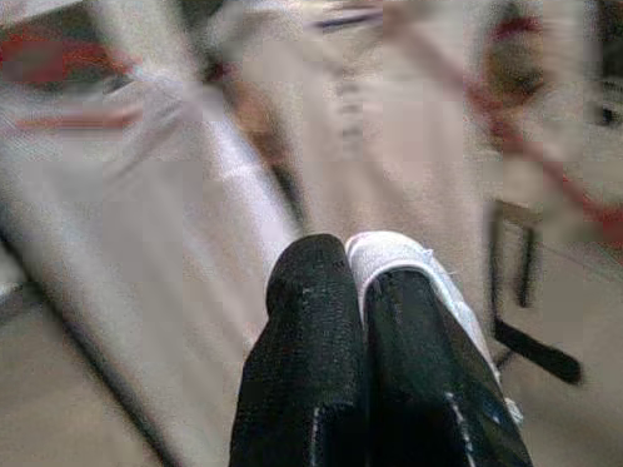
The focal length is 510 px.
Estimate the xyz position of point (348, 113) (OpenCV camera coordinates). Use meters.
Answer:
(0.047, -0.154, 0.653)

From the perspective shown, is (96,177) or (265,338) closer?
(265,338)

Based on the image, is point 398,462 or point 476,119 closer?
point 398,462

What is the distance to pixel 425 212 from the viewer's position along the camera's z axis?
2.368 ft

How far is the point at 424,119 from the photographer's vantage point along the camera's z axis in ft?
2.096

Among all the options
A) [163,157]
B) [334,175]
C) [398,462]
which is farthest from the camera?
[334,175]

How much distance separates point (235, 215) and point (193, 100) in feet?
0.357

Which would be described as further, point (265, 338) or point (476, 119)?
point (476, 119)

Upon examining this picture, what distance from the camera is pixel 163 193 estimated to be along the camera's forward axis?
1.601 ft

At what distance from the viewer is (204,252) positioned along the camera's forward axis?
513mm

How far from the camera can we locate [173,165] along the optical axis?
46.6 cm

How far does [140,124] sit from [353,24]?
11.39 inches

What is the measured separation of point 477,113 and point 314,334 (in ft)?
1.999

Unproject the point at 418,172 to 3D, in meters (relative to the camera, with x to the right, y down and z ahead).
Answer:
(0.143, -0.082, 0.681)

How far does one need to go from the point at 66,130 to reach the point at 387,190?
0.412 m

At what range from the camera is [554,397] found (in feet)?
3.019

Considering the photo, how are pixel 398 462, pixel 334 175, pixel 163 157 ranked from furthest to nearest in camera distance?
pixel 334 175
pixel 163 157
pixel 398 462

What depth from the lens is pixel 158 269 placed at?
540 millimetres

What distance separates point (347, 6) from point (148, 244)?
0.354m

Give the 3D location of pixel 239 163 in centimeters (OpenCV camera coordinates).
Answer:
(-6.2, -6.0, 43.5)

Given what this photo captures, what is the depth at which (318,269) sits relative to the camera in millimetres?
78

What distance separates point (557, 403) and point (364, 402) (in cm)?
99.1

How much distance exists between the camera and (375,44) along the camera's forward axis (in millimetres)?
599
